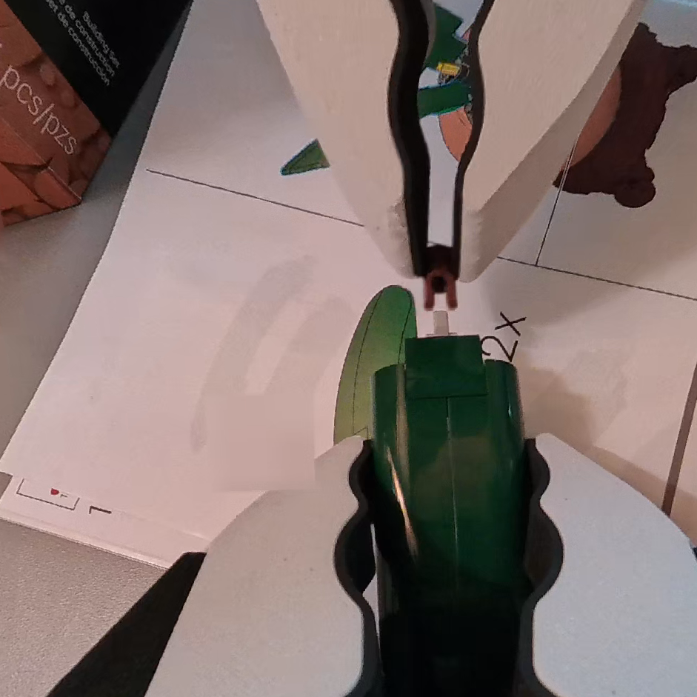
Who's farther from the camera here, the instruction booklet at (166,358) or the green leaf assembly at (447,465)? Farther: the instruction booklet
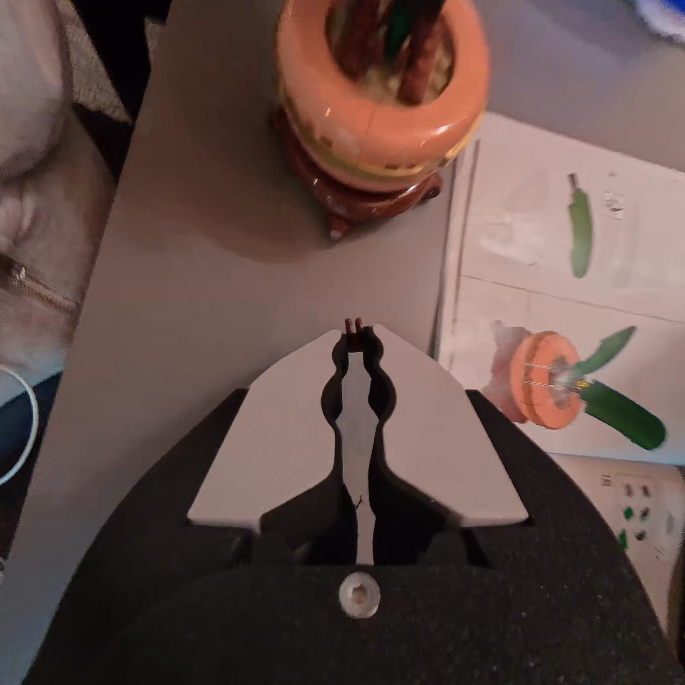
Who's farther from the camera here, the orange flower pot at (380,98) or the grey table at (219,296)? Farther: the grey table
